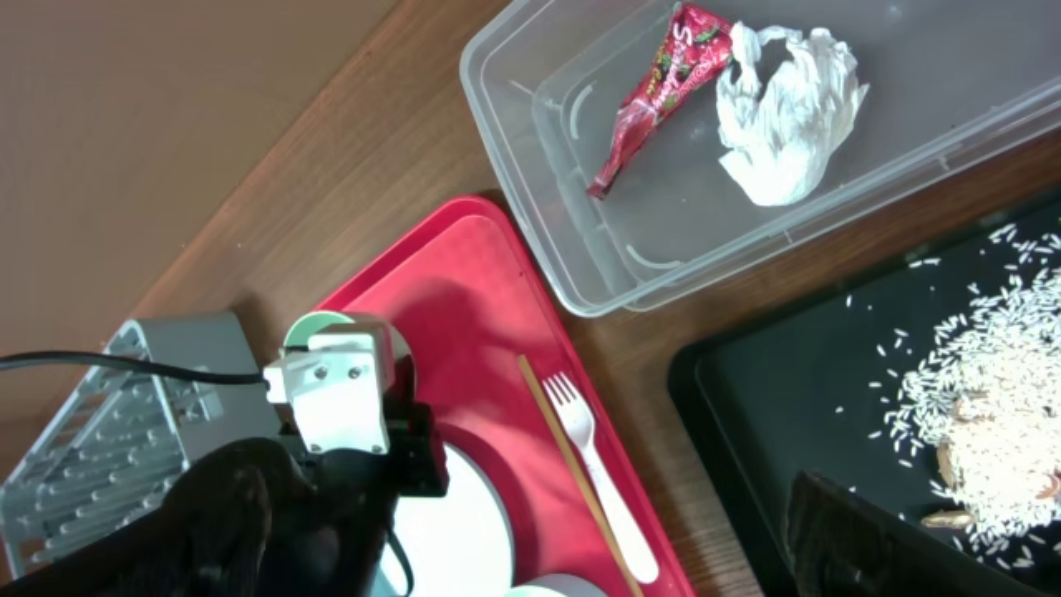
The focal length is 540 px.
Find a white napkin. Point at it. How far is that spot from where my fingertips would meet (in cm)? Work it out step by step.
Where the fingertips would meet: at (524, 494), depth ≈ 9.5 cm
White napkin: at (783, 131), depth ≈ 29.8 cm
Ahead = object depth - fingertip depth = 29.8 - 9.5 = 20.3 cm
Right of the fingertips ≈ 14.4 cm
Down from the fingertips ≈ -12.7 cm
Distance = √(ahead² + right² + down²) = √(20.3² + 14.4² + (-12.7)²) = 27.9 cm
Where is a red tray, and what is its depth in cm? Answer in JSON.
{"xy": [451, 282], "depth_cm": 46.0}
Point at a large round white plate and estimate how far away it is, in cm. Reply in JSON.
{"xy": [451, 529], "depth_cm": 46.2}
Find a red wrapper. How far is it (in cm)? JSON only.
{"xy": [693, 52], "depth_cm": 34.1}
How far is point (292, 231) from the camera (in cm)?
56.3
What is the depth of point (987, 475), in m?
0.285
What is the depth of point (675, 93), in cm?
34.7
